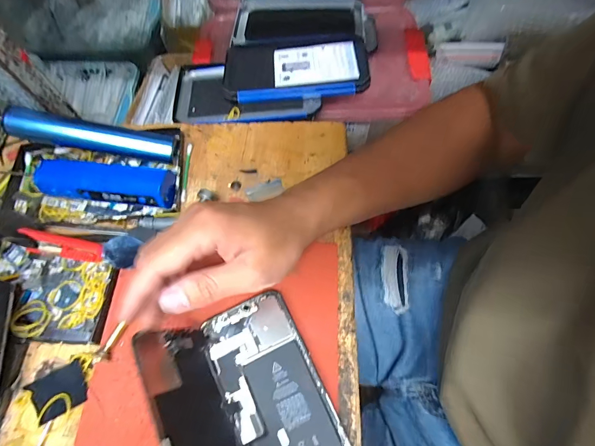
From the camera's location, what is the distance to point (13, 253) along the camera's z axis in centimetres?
32.2

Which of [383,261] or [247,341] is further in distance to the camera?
[383,261]

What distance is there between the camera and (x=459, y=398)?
0.328 meters

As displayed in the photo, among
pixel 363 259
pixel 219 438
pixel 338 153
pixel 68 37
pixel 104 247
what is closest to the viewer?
pixel 219 438

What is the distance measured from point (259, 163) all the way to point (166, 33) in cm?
38.2

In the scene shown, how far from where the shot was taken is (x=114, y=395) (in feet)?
0.885

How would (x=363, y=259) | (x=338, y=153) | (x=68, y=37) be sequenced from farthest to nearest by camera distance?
(x=68, y=37), (x=363, y=259), (x=338, y=153)

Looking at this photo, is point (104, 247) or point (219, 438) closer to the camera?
point (219, 438)

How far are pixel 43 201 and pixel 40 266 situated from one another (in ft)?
0.227

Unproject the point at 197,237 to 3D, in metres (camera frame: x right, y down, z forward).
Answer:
(-0.065, 0.009, 0.217)

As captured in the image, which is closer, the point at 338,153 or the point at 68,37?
the point at 338,153

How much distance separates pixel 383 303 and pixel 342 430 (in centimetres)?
22.5

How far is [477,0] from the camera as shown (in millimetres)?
467

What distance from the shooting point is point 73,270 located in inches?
12.41

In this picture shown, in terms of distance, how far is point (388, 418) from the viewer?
0.425 m

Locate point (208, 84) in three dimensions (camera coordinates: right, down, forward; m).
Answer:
(-0.115, -0.179, 0.435)

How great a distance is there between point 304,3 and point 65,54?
0.438 meters

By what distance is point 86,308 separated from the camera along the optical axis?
30.0 centimetres

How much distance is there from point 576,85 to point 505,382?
0.809ft

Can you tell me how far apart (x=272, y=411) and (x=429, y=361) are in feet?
0.763

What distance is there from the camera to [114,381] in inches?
10.75

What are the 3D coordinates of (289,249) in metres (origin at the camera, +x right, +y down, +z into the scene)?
(-0.006, 0.019, 0.247)

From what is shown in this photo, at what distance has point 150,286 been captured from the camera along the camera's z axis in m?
0.214
